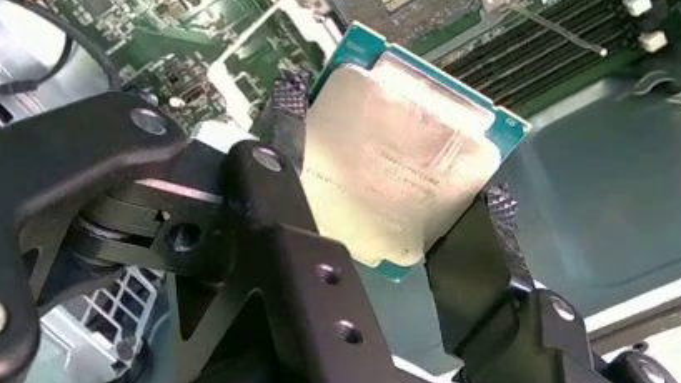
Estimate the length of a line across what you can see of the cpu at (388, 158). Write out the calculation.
Actual size ≈ 4.2 cm
Opposite edges: (307, 110), (467, 206)
Size in pixels = √((467 − 307)² + (206 − 110)²) = 187 px
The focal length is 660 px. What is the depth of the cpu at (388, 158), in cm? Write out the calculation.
Distance from the camera = focal length × actual size / size in pixels = 660 × 4.2 / 187 = 14.8 cm
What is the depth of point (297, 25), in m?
0.31
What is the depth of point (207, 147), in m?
0.12
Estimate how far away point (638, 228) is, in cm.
24.5
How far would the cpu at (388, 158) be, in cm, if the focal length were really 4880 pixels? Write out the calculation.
Distance from the camera = focal length × actual size / size in pixels = 4880 × 4.2 / 187 = 109.6 cm
